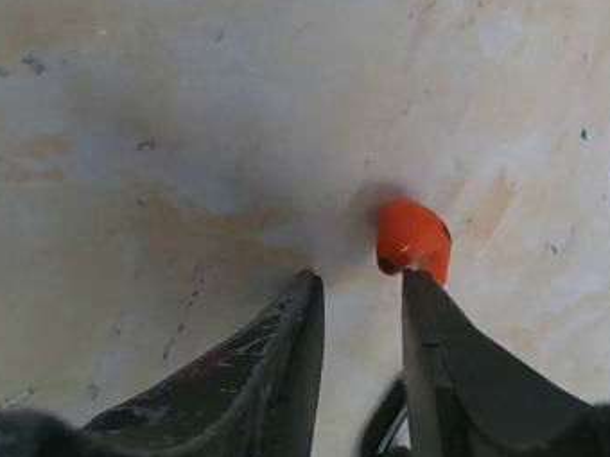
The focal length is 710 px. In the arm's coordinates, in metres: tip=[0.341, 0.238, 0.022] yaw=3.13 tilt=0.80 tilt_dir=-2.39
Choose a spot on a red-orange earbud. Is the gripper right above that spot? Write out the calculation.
Red-orange earbud: at (413, 237)
Where the gripper would land: (340, 267)
Offset right in the image ≈ 0.009 m
Offset up in the image ≈ 0.009 m
Image right, in the arm's axes = (cos(yaw), sin(yaw)) = (cos(3.13), sin(3.13)) = (-1.000, 0.012)
Image up, in the arm's axes = (-sin(yaw), cos(yaw)) = (-0.012, -1.000)
Move = offset right × image right + offset up × image up = 0.009 × (-1.000, 0.012) + 0.009 × (-0.012, -1.000) = (-0.009, -0.009) m
New position = tip + move = (0.341, 0.238) + (-0.009, -0.009) = (0.332, 0.229) m
Length of the move = √((-0.009)² + (-0.009)²) = 0.013 m
Lined up (within 0.02 m)? 0.013 < 0.02, so yes
